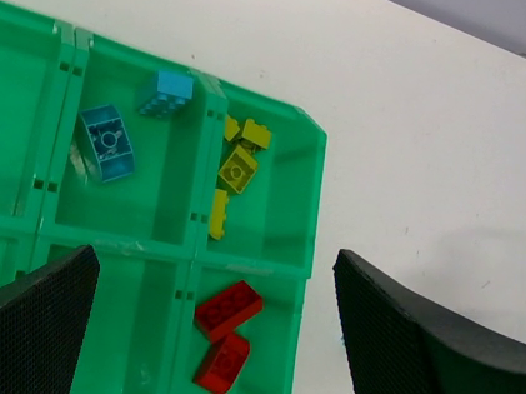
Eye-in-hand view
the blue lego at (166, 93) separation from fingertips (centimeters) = 28
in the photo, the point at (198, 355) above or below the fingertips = below
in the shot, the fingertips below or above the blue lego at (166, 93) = below
